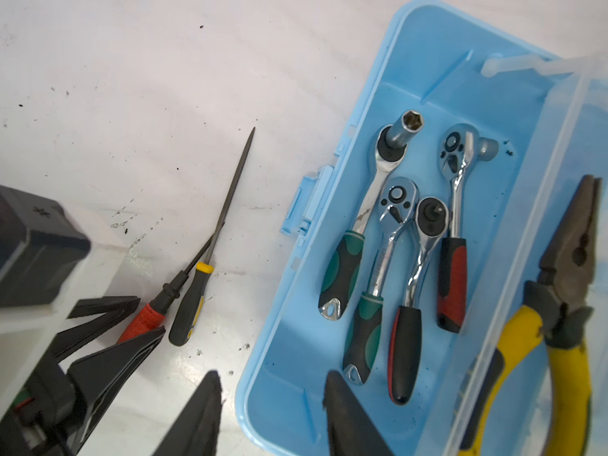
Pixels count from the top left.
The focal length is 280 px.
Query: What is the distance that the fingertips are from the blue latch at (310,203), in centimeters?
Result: 9.6 centimeters
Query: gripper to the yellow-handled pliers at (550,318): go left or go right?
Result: right
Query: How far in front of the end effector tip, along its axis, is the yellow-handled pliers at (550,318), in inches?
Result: 1.7 inches
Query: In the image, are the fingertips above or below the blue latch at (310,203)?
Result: below
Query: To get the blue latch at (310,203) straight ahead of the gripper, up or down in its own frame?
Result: up
